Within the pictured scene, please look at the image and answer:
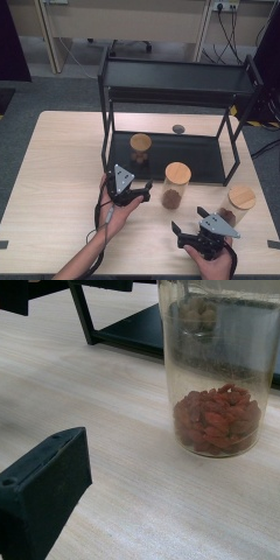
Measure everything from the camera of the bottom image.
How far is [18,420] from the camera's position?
0.227m

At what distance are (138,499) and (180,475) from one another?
2.9 centimetres

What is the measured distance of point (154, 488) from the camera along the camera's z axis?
151mm

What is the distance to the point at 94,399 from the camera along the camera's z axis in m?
0.235

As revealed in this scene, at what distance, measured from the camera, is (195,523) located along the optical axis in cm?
12.9

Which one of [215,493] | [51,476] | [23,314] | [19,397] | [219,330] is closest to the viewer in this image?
[51,476]

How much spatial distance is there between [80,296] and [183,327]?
0.714 ft

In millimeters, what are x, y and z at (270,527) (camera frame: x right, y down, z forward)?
(65, 55, 119)

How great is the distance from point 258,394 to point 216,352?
0.039m

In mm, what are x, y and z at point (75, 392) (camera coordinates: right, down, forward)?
(-59, -26, 249)

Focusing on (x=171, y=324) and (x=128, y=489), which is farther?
(x=128, y=489)

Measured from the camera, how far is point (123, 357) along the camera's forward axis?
0.294 m

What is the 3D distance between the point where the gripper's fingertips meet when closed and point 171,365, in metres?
0.049

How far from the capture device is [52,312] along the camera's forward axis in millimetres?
468

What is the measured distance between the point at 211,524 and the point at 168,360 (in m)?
0.092

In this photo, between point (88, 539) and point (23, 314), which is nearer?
point (88, 539)

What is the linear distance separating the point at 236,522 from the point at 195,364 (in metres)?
0.084

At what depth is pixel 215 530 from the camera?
0.124 m

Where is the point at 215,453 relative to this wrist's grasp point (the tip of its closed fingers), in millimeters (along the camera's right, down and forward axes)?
(22, 15, 47)

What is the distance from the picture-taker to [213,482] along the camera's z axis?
146 millimetres

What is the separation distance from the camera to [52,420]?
0.720 ft

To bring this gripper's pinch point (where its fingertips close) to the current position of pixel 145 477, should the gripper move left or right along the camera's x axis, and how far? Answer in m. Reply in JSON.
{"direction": "left", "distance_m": 0.023}

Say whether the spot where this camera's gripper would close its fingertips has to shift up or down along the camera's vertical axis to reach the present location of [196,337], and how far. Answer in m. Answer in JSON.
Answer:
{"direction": "up", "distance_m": 0.047}

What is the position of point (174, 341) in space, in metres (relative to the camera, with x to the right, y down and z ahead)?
(0.018, -0.041, 0.130)

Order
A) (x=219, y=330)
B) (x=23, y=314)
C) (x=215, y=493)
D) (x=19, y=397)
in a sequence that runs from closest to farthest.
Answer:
(x=219, y=330)
(x=215, y=493)
(x=23, y=314)
(x=19, y=397)

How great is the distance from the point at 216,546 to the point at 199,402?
7.5 cm
